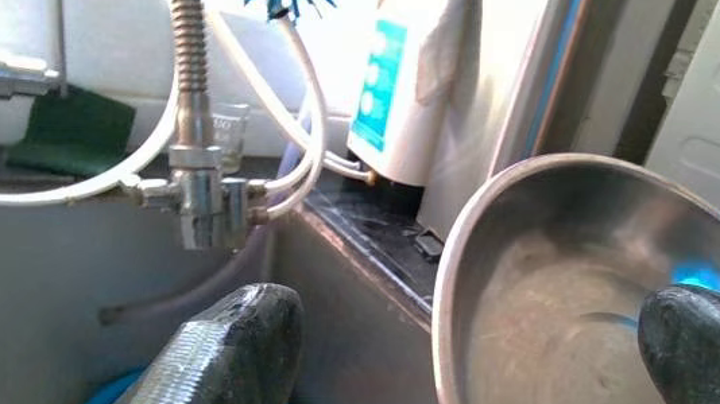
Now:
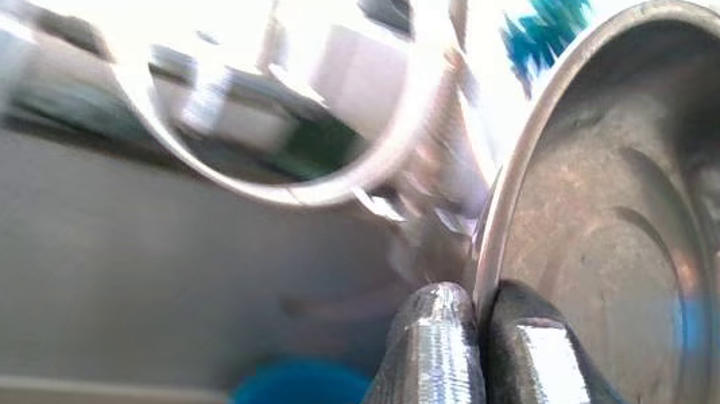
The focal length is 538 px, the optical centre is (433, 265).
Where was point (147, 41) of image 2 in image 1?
out of view
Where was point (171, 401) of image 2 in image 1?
out of view
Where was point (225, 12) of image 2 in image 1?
out of view
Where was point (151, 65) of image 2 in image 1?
out of view
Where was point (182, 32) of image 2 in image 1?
out of view
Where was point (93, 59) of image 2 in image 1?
out of view
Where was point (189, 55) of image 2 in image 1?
out of view
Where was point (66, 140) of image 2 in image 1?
out of view
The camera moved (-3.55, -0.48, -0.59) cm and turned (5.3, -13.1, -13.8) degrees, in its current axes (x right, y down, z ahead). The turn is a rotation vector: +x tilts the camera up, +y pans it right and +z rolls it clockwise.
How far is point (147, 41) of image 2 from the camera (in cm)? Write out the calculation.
In image 1: out of view, so can't triangulate
Depth by eye ≈ 34.8 cm
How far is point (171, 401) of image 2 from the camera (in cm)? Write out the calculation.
In image 1: out of view, so can't triangulate
Depth by eye ≈ 48.2 cm
